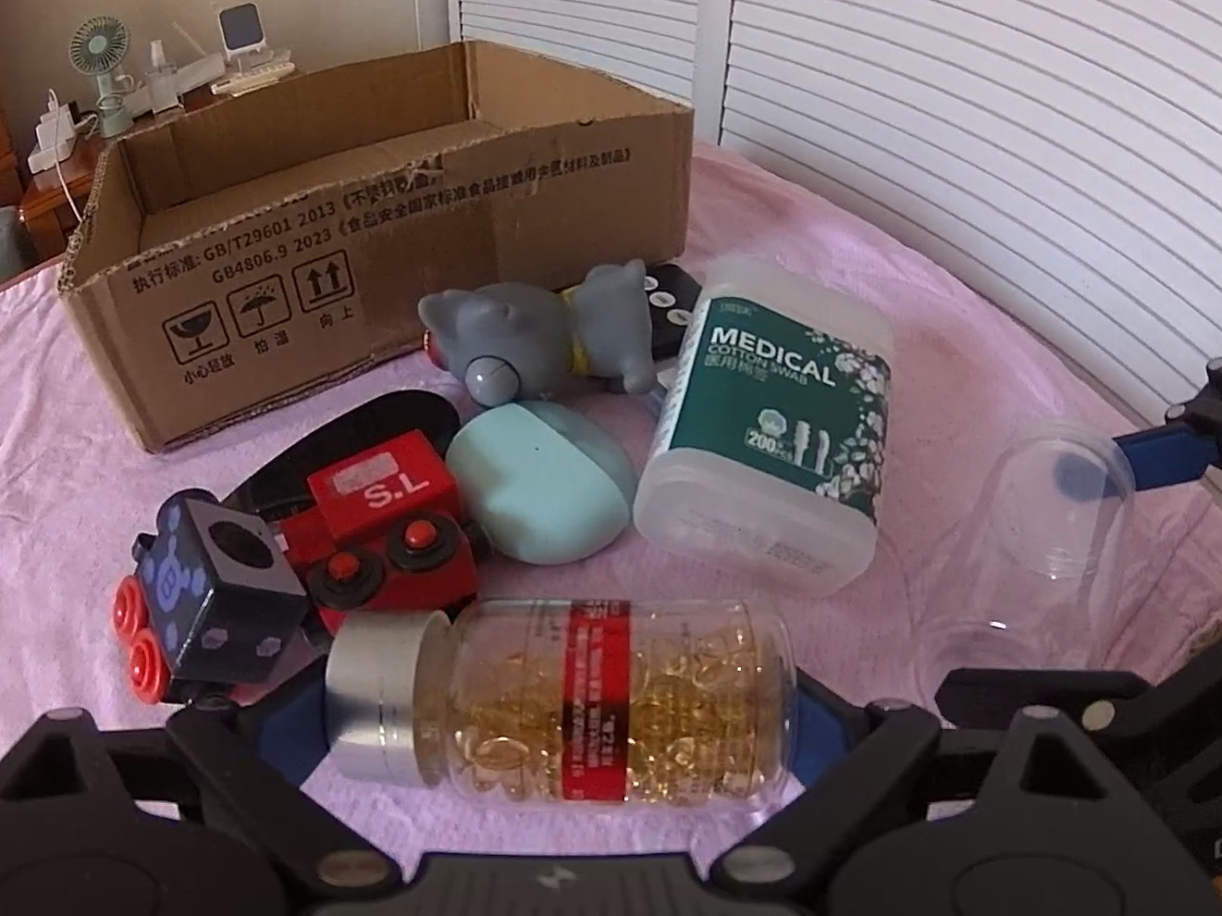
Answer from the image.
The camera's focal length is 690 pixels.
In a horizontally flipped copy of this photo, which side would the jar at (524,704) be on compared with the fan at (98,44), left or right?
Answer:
Left.
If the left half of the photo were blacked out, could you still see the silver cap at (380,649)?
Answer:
No.
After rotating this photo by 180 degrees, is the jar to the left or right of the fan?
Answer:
Left.
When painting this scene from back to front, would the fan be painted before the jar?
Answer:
Yes.
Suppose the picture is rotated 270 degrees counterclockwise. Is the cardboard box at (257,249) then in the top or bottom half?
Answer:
Top.
